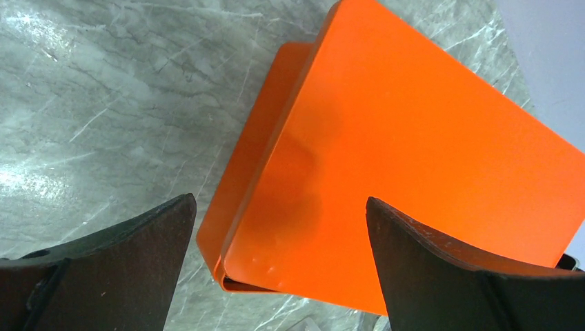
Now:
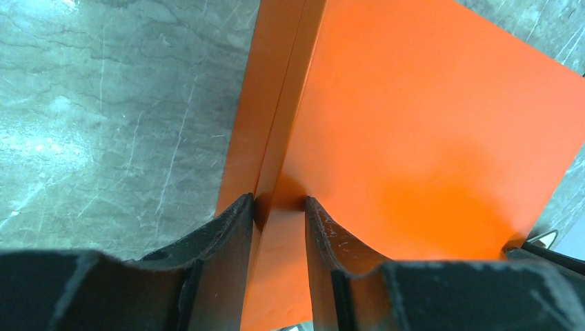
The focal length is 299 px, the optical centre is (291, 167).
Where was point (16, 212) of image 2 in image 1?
[86, 222]
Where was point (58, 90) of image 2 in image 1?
[139, 142]
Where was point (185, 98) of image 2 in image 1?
[214, 153]
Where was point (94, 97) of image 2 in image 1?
[159, 148]
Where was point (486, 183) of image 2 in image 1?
hidden
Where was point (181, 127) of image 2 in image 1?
[208, 173]
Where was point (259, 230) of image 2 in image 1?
moved
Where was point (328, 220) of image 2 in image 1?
on the gripper
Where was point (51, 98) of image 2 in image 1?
[133, 147]
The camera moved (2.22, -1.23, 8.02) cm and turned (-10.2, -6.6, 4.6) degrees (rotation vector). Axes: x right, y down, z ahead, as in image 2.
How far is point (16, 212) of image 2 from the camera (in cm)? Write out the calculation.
Same point in image 1: (86, 222)
Lens distortion: small
With the camera's turn undone = (86, 222) rotated by (10.2, 6.6, -4.6) degrees = (139, 180)
Disparity in x = 139 - 16 = 123 px
Pixels from centre = 139 - 291 = -152 px
Depth = (focal length * move right - pixels from centre * move ahead) / disparity = (299 * 2.22 - (-152) * 8.02) / 123 = (663.78 - (-1219.04)) / 123 = 1882.82 / 123 = 15.3 cm
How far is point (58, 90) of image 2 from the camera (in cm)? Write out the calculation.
Same point in image 1: (139, 142)
Lens distortion: small
With the camera's turn undone = (139, 142) rotated by (10.2, 6.6, -4.6) degrees = (173, 101)
Disparity in x = 173 - 58 = 115 px
Pixels from centre = 173 - 291 = -118 px
Depth = (focal length * move right - pixels from centre * move ahead) / disparity = (299 * 2.22 - (-118) * 8.02) / 115 = (663.78 - (-946.36)) / 115 = 1610.14 / 115 = 14.0 cm
